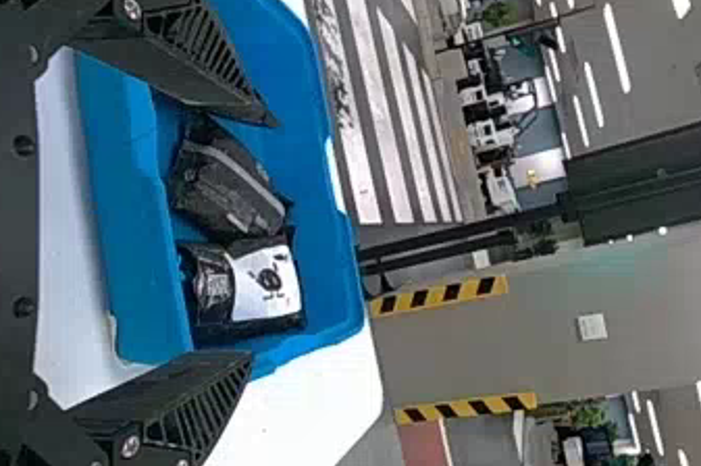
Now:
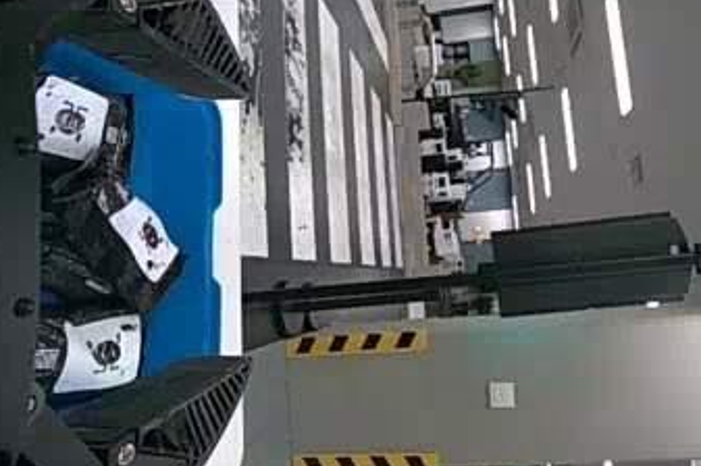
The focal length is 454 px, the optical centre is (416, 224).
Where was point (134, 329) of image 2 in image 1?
[286, 259]
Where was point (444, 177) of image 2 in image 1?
[489, 125]
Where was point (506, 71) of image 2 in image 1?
[537, 2]
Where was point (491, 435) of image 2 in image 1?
[587, 368]
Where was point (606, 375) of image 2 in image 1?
out of view
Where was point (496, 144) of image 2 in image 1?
[537, 81]
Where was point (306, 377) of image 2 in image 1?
[394, 334]
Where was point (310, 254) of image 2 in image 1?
[376, 217]
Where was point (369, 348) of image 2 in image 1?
[450, 298]
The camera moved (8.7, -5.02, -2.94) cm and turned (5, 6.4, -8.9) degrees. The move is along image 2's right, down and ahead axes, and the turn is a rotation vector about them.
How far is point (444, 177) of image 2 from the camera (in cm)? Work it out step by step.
In image 1: (489, 125)
Lens distortion: small
Corrected for the turn = (489, 125) rotated by (-5, -6.4, 8.9) degrees = (448, 175)
Disparity in x = 448 − 444 = 4 px, too small to triangulate
Depth ≈ 839.2 cm
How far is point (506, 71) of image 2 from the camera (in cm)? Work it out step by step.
In image 1: (537, 2)
Lens distortion: small
Corrected for the turn = (537, 2) rotated by (-5, -6.4, 8.9) degrees = (509, 70)
Disparity in x = 509 − 506 = 3 px, too small to triangulate
Depth ≈ 777.0 cm
